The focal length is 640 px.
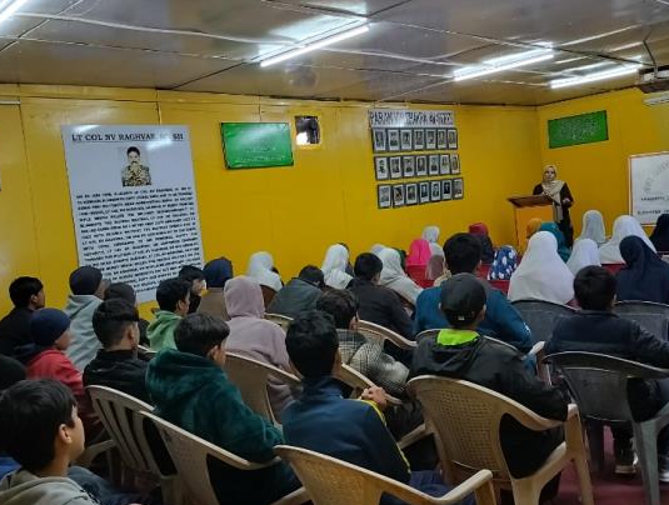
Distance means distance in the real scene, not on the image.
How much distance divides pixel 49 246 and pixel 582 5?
470cm

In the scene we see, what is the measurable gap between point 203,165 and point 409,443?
14.1 feet

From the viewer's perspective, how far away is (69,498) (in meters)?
1.43

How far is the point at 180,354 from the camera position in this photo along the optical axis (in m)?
2.32

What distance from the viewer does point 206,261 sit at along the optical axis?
6437 millimetres

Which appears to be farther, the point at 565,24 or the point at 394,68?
the point at 394,68

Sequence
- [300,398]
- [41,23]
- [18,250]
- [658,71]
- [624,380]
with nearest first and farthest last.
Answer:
[300,398]
[624,380]
[41,23]
[18,250]
[658,71]

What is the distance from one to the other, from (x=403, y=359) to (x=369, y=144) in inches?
200

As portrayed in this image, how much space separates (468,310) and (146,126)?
4525 mm

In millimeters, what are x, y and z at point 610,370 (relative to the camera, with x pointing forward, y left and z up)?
(2702, -1126, -482)

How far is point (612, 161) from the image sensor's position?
10.1 meters

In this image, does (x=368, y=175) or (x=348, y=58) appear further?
(x=368, y=175)

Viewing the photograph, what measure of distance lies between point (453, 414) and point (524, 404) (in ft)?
0.86

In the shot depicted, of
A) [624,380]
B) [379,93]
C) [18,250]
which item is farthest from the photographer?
[379,93]

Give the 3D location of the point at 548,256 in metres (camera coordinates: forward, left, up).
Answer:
(4.22, -1.37, -0.03)

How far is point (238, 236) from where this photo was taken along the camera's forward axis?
677 centimetres

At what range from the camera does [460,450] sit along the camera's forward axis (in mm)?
2471

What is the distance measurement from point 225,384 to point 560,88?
27.3 ft

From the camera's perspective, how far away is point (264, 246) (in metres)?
7.01

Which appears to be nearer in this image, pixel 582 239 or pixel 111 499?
pixel 111 499

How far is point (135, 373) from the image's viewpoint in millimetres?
2790

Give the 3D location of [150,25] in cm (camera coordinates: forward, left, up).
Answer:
(413, 121, 149)

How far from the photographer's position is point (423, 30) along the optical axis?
16.8ft
